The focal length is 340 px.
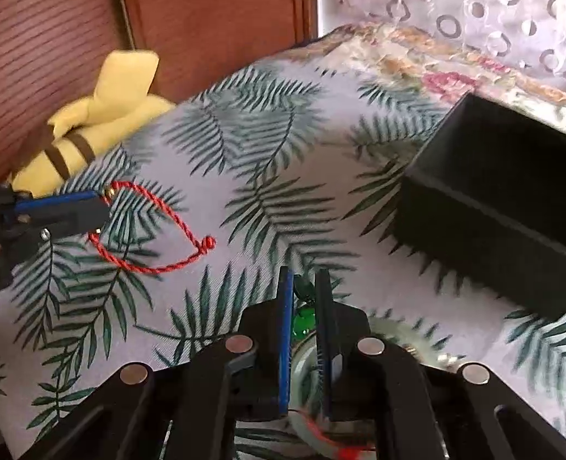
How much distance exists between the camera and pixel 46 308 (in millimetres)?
198

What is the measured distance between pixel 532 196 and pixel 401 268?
13.5 centimetres

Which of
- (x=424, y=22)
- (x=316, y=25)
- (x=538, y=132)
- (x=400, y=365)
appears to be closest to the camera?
(x=400, y=365)

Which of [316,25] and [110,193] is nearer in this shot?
[110,193]

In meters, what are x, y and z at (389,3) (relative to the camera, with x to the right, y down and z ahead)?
(0.641, -1.373, 1.651)

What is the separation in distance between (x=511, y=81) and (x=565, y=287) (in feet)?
3.874

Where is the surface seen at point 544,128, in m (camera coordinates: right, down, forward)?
(0.194, -0.071, 0.187)

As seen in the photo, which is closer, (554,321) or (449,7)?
(554,321)

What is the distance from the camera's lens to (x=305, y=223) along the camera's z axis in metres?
0.227

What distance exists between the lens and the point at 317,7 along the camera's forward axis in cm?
194.9

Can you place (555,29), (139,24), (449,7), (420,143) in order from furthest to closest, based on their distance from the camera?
(449,7) > (555,29) > (139,24) > (420,143)

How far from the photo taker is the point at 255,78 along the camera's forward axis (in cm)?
38.0

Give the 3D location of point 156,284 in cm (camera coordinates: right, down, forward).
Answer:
(-8.2, 3.6, 20.7)

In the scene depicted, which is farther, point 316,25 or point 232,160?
point 316,25

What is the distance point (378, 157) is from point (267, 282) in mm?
140

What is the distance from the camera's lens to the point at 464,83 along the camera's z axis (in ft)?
2.991

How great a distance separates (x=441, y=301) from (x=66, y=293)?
0.249 metres

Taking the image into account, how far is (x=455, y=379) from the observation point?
0.218 ft

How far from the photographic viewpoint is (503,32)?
1.335 meters

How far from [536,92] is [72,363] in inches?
53.33

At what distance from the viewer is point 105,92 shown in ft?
1.591

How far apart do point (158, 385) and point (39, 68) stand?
2.696ft

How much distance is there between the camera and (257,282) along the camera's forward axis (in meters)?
0.202
